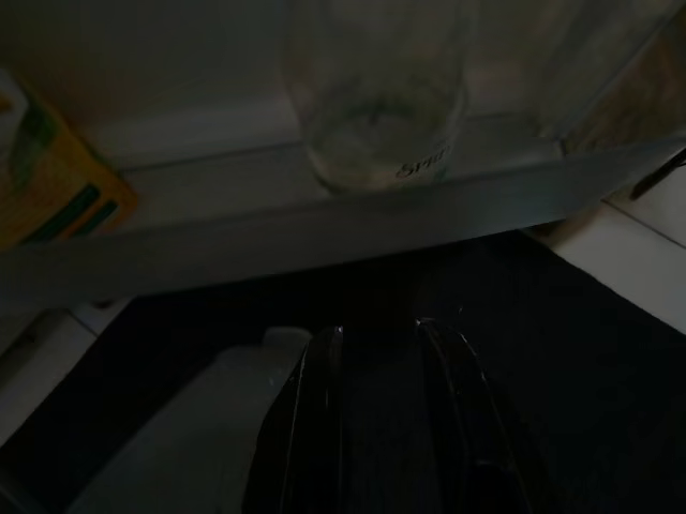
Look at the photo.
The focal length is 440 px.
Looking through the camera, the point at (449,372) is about 3.2 inches away.
